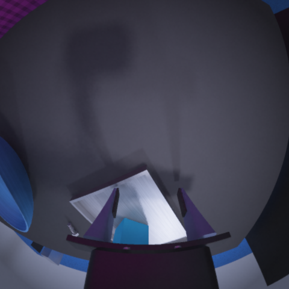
Operator: What's the range from the camera to the bowl @ (7, 173), in cm?
Robot: 8.1 cm
Operator: What's the range from the camera to the spot at (85, 182), in cm?
Robot: 14.2 cm
Operator: Can you tell how far the tray @ (135, 205) is from the camera, in cm?
Robot: 14.8 cm
Operator: Depth of the spot at (247, 69) from the viewer, in cm?
Robot: 9.6 cm
Operator: camera distance: the bolt @ (73, 230) less than the block @ (131, 233)?
Robot: no
Operator: Compute the depth of the spot at (51, 40) in camera coordinates. I need it in cm.
Robot: 8.5 cm
Operator: Give me the range from the camera to the spot at (178, 158). I need it in cm.
Robot: 12.9 cm
